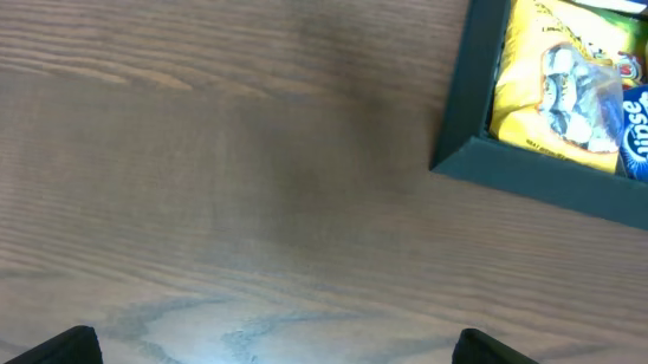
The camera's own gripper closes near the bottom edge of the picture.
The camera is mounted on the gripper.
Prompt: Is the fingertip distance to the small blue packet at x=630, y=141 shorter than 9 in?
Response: no

